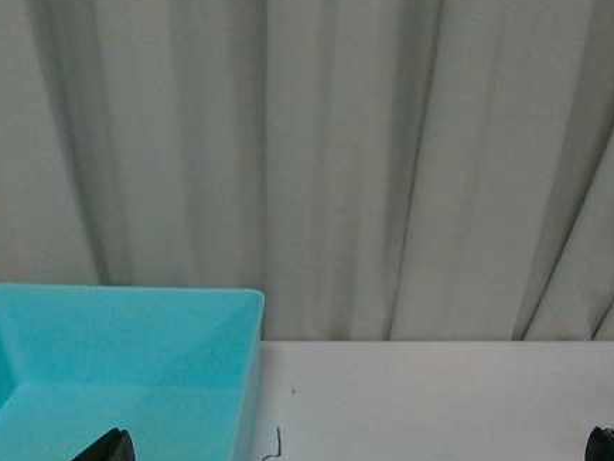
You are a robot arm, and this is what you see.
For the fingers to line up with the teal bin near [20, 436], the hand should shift 0.241 metres to the left.
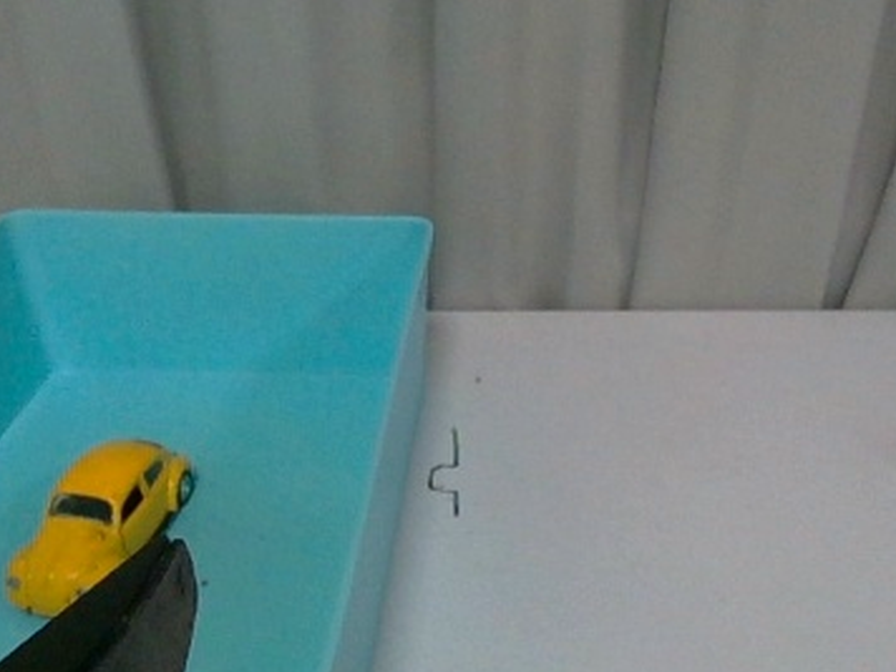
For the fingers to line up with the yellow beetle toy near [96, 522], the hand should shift 0.172 metres to the left.
